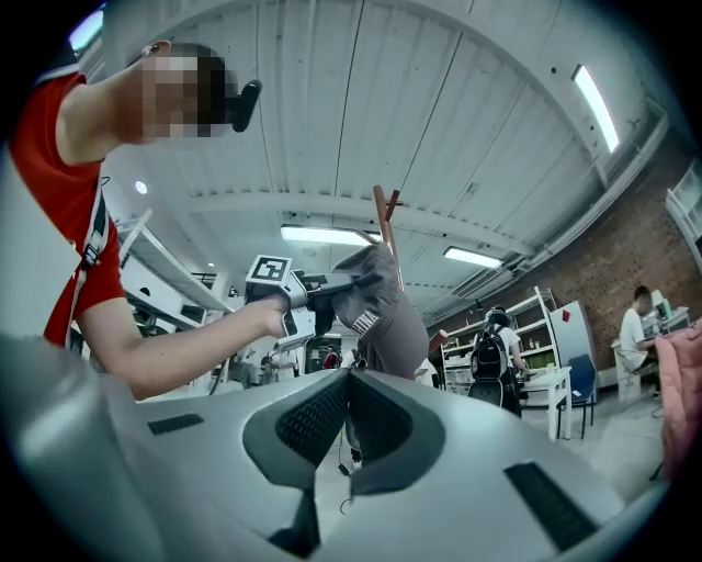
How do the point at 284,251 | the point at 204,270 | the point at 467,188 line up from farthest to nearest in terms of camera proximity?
1. the point at 204,270
2. the point at 284,251
3. the point at 467,188

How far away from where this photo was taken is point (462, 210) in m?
1.88

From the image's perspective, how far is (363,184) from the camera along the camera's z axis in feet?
5.56

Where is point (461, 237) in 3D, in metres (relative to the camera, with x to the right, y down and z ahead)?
(1.767, -0.705, 2.344)

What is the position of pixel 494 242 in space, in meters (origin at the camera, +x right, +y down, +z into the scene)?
(2.272, -0.628, 2.127)

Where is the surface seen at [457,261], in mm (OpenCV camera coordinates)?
(2091, -385, 2924)

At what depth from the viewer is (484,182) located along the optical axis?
4.863 feet

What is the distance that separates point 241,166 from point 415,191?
1.98 metres

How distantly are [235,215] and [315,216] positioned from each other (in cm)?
117.7

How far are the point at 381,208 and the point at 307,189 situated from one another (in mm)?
1599

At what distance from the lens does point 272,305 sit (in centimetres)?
24.5

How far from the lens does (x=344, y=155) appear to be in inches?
55.09

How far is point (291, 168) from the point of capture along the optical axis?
1496 mm

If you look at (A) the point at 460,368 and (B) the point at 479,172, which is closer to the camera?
(B) the point at 479,172

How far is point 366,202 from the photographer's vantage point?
186.6 centimetres

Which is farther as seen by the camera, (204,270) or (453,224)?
(204,270)

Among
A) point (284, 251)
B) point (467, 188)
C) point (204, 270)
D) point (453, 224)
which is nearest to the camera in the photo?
point (467, 188)

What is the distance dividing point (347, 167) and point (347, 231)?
687mm

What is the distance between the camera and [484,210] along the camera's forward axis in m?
1.82

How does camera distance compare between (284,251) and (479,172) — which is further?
(284,251)

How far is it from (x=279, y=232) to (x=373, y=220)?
140.0cm

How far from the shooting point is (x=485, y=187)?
5.004ft

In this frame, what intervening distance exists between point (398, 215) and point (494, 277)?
270.8cm
